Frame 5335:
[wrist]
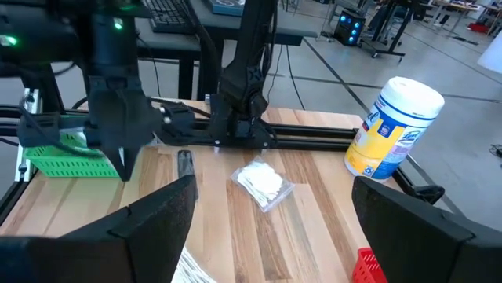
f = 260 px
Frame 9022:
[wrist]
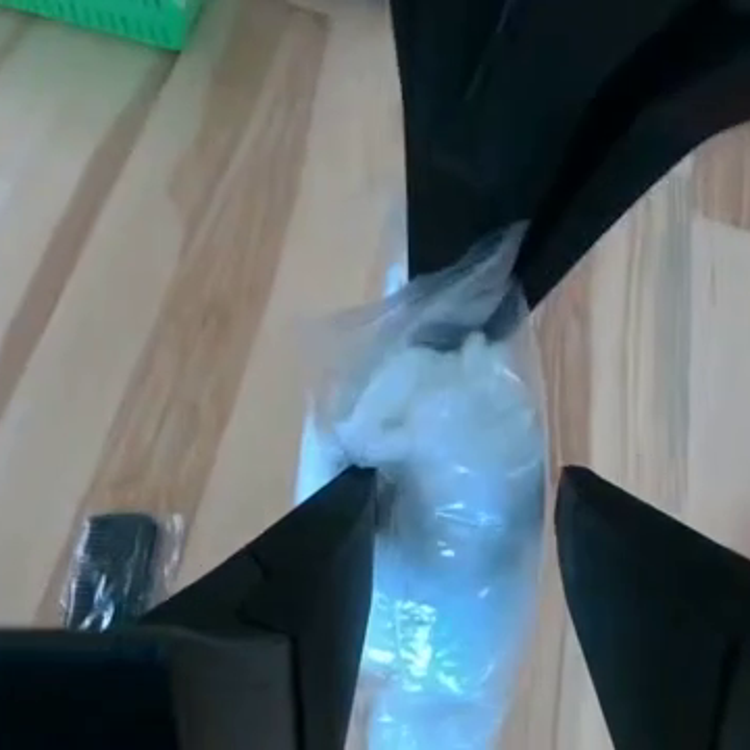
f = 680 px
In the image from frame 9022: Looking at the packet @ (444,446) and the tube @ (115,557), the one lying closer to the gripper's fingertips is the packet.
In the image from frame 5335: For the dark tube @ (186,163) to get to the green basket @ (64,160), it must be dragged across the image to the left.
